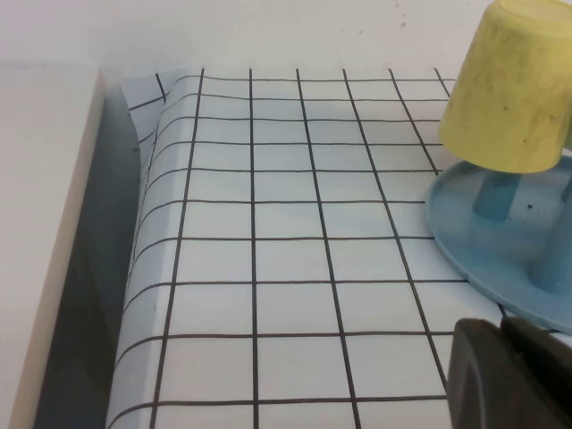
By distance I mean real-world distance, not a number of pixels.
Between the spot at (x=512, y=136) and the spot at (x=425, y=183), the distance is 9.0 cm.
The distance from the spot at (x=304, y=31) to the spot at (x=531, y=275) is 33.4 cm.
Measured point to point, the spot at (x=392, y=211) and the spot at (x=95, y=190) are 37.8 cm apart.
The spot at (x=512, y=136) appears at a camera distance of 34.3 cm.
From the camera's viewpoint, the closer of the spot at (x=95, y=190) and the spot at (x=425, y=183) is the spot at (x=425, y=183).
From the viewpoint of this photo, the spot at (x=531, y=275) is 34.4 cm away.
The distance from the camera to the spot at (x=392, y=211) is 39.6 cm.
